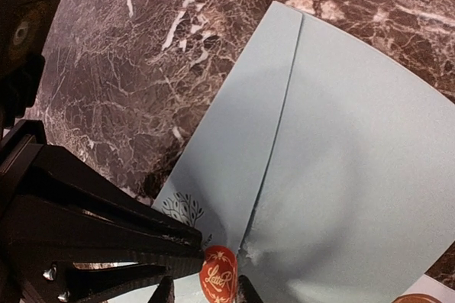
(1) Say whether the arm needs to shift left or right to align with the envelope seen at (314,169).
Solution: right
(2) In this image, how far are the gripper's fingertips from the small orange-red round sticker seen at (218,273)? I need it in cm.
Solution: approximately 1 cm
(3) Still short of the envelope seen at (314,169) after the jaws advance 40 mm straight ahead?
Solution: no
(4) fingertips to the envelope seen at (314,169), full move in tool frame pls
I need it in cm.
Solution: right by 4 cm; up by 4 cm; forward by 1 cm
